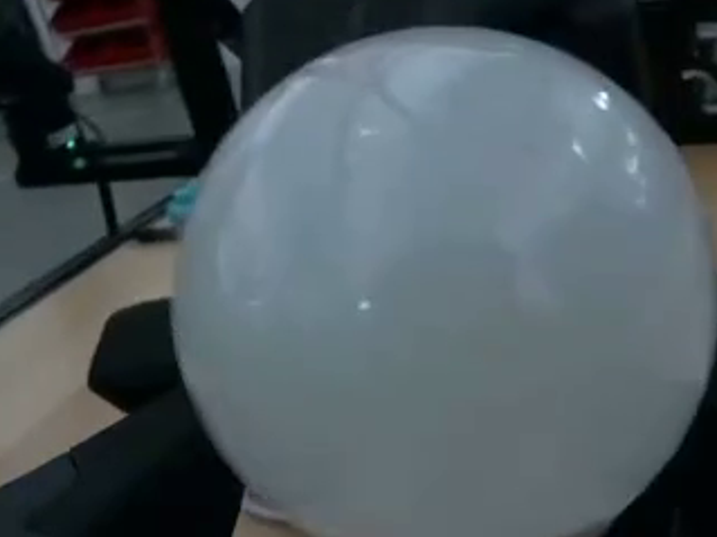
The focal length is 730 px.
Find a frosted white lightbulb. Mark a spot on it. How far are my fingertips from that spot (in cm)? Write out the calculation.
Where the fingertips would meet: at (451, 392), depth ≈ 10.9 cm
Frosted white lightbulb: at (448, 304), depth ≈ 6.4 cm
Ahead = object depth - fingertip depth = 6.4 - 10.9 = -4.5 cm
Right of the fingertips ≈ -0.5 cm
Down from the fingertips ≈ -1.5 cm
Total distance = √(ahead² + right² + down²) = √((-4.5)² + (-0.5)² + (-1.5)²) = 4.8 cm
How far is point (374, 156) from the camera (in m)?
0.067
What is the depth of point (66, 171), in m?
0.765
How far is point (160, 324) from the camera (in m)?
0.177
